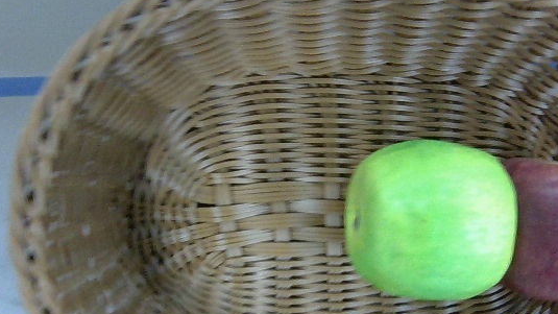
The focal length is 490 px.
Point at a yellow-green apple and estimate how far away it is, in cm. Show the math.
Location: (431, 211)
Endpoints: (345, 212), (515, 226)
Span in the image = √((515 − 345)² + (226 − 212)²) = 171 px
Actual span ≈ 7.8 cm
Distance from the camera = focal length × actual span ÷ span in the image = 490 × 7.8 ÷ 171 = 22.4 cm
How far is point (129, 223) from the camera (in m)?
0.27
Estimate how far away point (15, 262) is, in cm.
21.2
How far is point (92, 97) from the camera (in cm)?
21.0
